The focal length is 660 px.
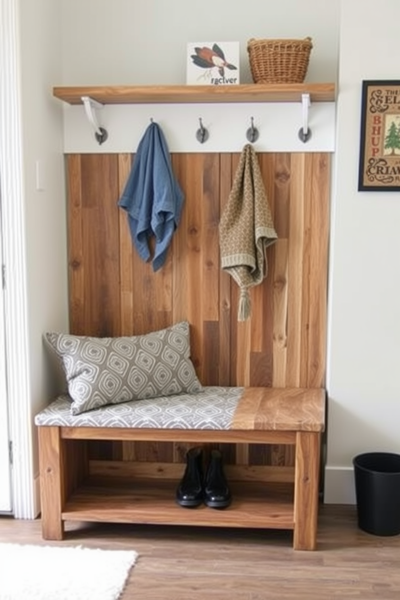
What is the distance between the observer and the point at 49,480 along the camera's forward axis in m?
2.59

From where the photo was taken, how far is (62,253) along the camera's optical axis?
3.04 meters

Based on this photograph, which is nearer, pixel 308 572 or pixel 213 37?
pixel 308 572

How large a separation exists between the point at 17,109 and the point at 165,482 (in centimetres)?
174

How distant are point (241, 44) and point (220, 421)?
1.63m

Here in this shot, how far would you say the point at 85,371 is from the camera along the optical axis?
8.81 feet

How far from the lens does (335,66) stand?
2.87 metres

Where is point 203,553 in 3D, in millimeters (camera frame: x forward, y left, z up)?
(2525, -13, -967)

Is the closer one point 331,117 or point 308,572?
point 308,572

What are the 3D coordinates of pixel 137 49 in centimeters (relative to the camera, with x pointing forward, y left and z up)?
(295, 28, 112)

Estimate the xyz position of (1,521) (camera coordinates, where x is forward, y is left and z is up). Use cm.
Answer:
(277, 83, -93)

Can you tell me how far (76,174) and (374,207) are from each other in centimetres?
133

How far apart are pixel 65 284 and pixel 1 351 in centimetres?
51

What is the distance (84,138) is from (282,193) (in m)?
0.93

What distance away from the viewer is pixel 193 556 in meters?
2.50

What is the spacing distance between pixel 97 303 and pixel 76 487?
831 mm

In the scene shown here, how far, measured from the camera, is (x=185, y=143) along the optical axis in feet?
9.62

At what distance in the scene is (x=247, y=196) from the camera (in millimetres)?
2803

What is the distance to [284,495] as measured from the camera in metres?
2.85

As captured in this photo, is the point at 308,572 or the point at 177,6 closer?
the point at 308,572

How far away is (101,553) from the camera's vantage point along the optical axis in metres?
2.49
